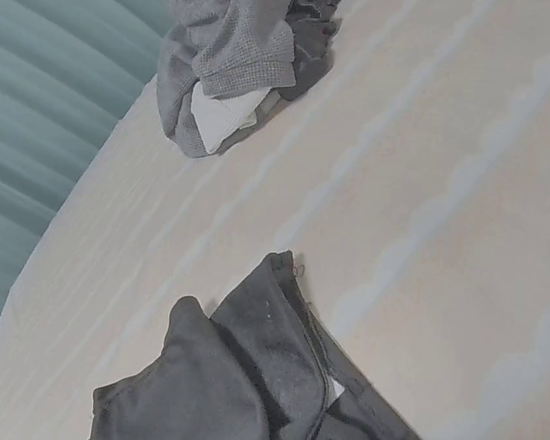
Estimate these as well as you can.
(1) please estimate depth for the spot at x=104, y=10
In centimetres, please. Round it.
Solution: It's 121 centimeters away.
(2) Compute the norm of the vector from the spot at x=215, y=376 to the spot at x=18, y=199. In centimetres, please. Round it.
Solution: Just about 172 centimeters.
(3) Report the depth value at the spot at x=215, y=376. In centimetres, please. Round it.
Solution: It's 17 centimeters away.
